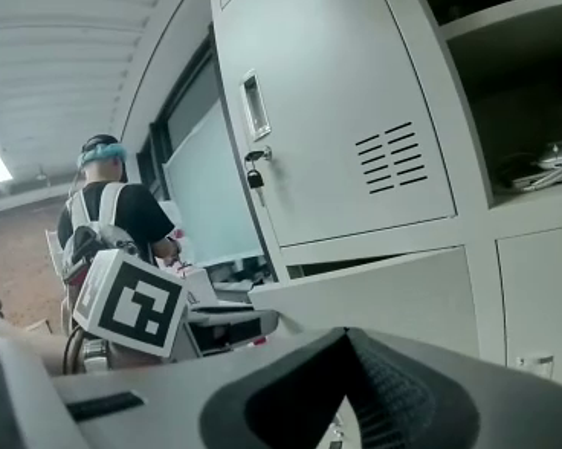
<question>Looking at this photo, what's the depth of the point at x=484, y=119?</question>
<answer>0.372 m</answer>
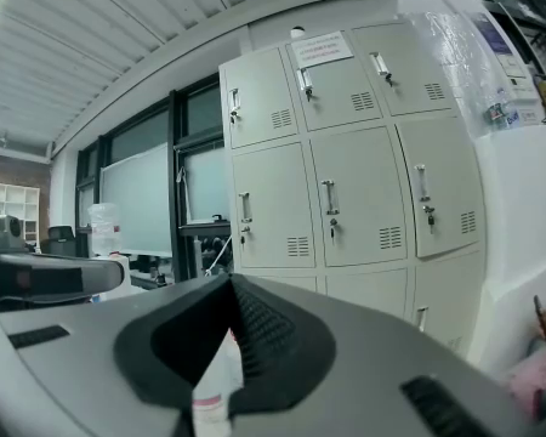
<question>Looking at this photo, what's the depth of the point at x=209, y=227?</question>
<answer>1.521 m</answer>
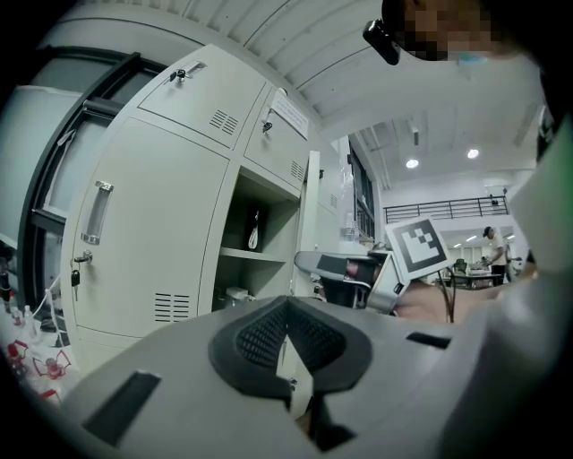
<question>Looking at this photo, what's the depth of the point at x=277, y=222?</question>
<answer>0.575 m</answer>
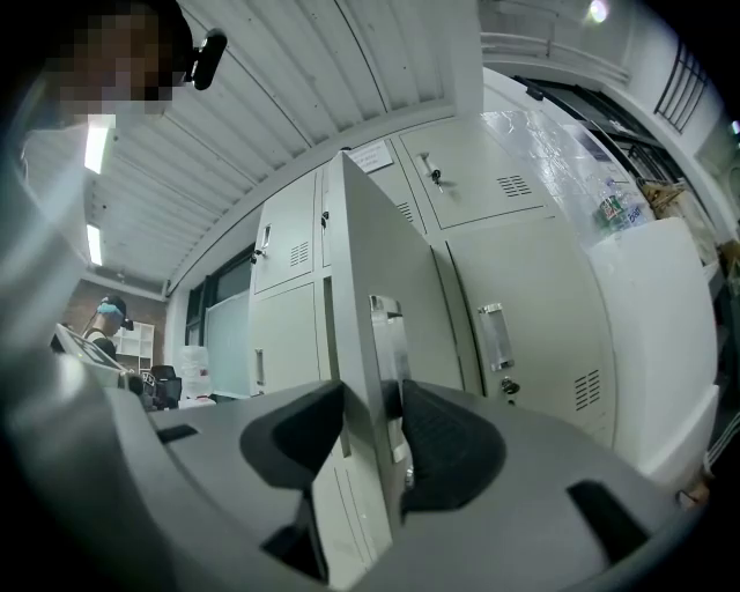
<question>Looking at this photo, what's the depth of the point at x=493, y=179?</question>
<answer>0.319 m</answer>
